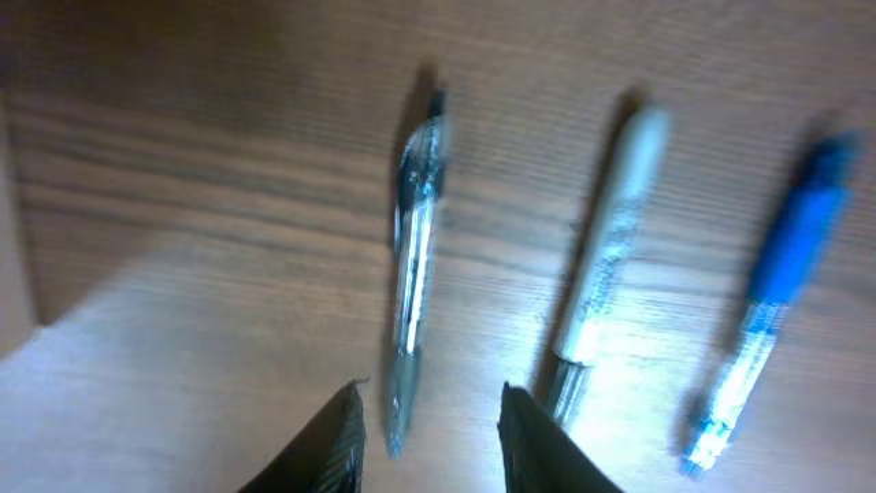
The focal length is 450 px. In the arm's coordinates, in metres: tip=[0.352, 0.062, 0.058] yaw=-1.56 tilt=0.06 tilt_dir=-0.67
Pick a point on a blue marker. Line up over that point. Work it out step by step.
Blue marker: at (816, 200)
Going straight down, the gripper lands at: (428, 276)
Error right in the image: about 0.121 m
Error up in the image: about 0.030 m
Image right, in the arm's axes = (cos(yaw), sin(yaw)) = (cos(-1.56), sin(-1.56)) = (0.011, -1.000)
Image up, in the arm's axes = (-sin(yaw), cos(yaw)) = (1.000, 0.011)
Move = error right * image right + error up * image up = 0.121 * (0.011, -1.000) + 0.030 * (1.000, 0.011) = (0.031, -0.121) m
Target = tip + move = (0.352, 0.062) + (0.031, -0.121) = (0.383, -0.059) m
Distance to move = sqrt(0.031^2 + (-0.121)^2) = 0.125 m
Lined up to begin with (within 0.02 m)? 0.125 >= 0.02, so no
